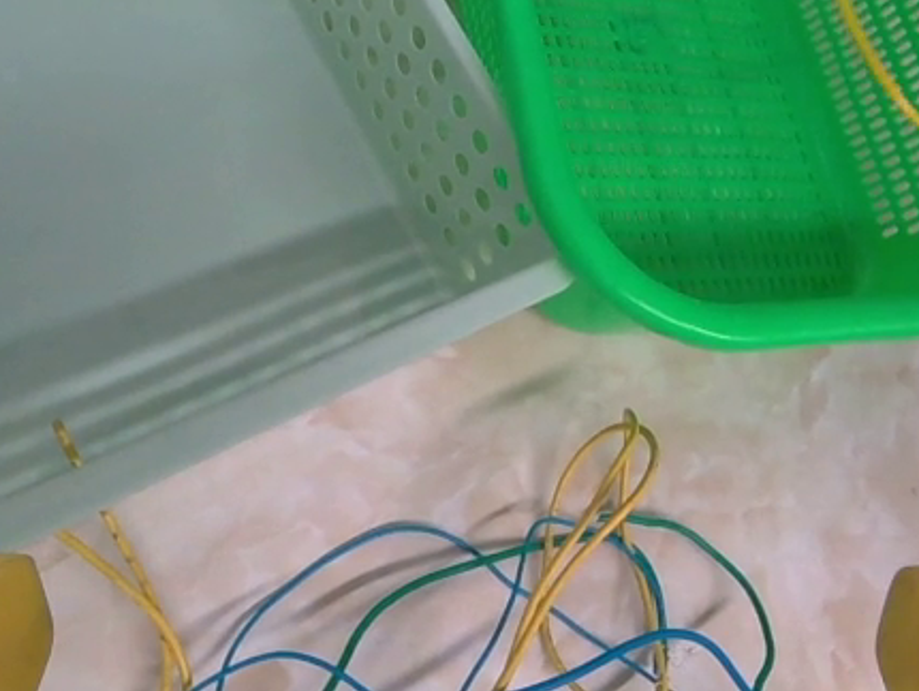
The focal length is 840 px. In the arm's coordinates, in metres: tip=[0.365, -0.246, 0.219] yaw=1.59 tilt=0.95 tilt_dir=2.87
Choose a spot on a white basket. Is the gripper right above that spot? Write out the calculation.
White basket: pixel (152, 165)
Where the gripper would land: (230, 656)
Gap right in the picture: about -0.049 m
Gap up in the picture: about 0.168 m
Picture right, in the arm's axes = (cos(yaw), sin(yaw)) = (cos(1.59), sin(1.59)) = (-0.019, 1.000)
Picture up, in the arm's axes = (-sin(yaw), cos(yaw)) = (-1.000, -0.019)
Move = gap right * picture right + gap up * picture up = -0.049 * (-0.019, 1.000) + 0.168 * (-1.000, -0.019) = (-0.167, -0.052) m
Target = tip + move = (0.365, -0.246) + (-0.167, -0.052) = (0.198, -0.298) m
Length of the move = sqrt((-0.167)^2 + (-0.052)^2) = 0.175 m
Lined up (within 0.02 m)? 0.175 >= 0.02, so no
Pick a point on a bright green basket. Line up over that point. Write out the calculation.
Bright green basket: pixel (736, 193)
Where the gripper would land: (230, 656)
Gap right in the picture: about 0.215 m
Gap up in the picture: about 0.211 m
Picture right, in the arm's axes = (cos(yaw), sin(yaw)) = (cos(1.59), sin(1.59)) = (-0.019, 1.000)
Picture up, in the arm's axes = (-sin(yaw), cos(yaw)) = (-1.000, -0.019)
Move = gap right * picture right + gap up * picture up = 0.215 * (-0.019, 1.000) + 0.211 * (-1.000, -0.019) = (-0.215, 0.211) m
Target = tip + move = (0.365, -0.246) + (-0.215, 0.211) = (0.150, -0.035) m
Length of the move = sqrt((-0.215)^2 + 0.211^2) = 0.301 m
Lined up before the move (within 0.02 m)? 0.301 >= 0.02, so no
